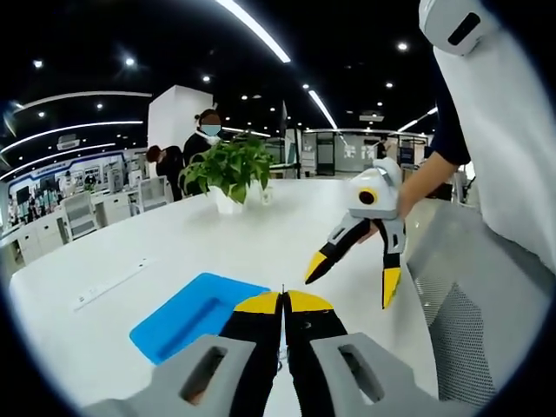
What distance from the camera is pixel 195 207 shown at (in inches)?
36.20

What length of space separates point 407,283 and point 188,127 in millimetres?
3641

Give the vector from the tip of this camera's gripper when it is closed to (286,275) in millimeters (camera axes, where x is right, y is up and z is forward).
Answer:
(6, -71, 225)

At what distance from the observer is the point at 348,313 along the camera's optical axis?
0.230 m

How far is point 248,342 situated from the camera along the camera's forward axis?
0.181ft

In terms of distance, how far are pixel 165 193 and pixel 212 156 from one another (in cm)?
221.3

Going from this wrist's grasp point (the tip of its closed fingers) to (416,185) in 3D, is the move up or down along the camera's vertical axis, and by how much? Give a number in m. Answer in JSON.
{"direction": "up", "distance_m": 0.100}

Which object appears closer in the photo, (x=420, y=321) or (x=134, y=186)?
(x=420, y=321)

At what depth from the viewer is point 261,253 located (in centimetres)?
43.1

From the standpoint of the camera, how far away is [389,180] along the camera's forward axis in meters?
0.221

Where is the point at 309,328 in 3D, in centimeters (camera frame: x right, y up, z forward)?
(1.2, -5.0, 6.4)

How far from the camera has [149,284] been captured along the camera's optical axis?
0.934ft

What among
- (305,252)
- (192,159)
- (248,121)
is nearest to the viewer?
(305,252)

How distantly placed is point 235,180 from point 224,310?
19.54 inches

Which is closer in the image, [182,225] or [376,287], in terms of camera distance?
[376,287]

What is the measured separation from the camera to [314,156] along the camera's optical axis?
5.648 m

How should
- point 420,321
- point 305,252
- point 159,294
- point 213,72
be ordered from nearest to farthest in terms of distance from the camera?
point 420,321 < point 159,294 < point 305,252 < point 213,72

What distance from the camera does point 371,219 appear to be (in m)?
0.261

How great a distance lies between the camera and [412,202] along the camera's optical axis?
259 mm

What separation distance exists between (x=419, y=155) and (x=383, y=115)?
172.6 cm

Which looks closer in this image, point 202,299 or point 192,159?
point 202,299

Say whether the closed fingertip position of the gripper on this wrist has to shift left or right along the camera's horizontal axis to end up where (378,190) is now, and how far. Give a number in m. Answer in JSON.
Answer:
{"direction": "right", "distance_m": 0.125}

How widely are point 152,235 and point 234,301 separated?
480 millimetres

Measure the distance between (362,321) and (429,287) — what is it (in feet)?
0.573

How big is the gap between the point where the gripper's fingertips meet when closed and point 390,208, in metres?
0.187

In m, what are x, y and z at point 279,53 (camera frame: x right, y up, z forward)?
(-0.030, 2.224, 1.913)

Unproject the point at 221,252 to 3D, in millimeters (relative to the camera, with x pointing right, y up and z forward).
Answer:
(-149, -108, 435)
